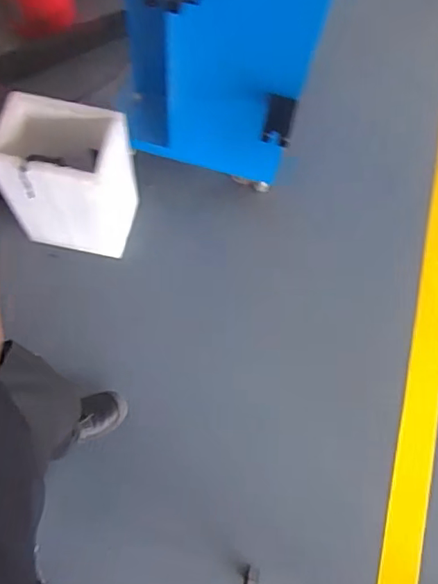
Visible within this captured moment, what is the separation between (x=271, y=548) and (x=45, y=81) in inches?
65.96

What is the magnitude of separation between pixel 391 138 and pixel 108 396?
4.285 ft

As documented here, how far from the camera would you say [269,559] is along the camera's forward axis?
151.4cm

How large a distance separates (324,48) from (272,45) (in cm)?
69.6

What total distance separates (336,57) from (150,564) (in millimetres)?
1693

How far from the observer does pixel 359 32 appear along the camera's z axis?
1.713 m

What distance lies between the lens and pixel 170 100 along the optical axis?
4.596 feet

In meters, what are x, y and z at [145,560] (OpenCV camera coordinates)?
(-0.202, 0.731, 1.418)

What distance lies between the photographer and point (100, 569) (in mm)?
1412

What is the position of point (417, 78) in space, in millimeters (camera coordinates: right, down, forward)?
(674, -728, 1759)

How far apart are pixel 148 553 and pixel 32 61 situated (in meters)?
1.641

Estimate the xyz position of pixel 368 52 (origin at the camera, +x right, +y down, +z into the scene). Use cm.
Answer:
(50.6, -81.4, 174.9)

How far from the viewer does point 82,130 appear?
4.196 ft

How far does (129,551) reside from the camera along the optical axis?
4.761 ft

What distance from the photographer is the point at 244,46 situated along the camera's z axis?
119.5 centimetres

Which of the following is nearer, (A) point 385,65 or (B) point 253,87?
(B) point 253,87

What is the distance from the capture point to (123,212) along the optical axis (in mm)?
1283

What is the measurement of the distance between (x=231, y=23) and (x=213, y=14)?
4.6cm

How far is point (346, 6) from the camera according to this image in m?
1.655

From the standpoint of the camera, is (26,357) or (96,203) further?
(96,203)

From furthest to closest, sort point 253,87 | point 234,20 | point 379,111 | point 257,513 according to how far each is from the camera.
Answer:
1. point 379,111
2. point 257,513
3. point 253,87
4. point 234,20

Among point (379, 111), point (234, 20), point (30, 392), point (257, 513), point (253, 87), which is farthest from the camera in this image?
point (379, 111)

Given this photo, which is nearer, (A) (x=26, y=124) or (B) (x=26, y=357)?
(B) (x=26, y=357)
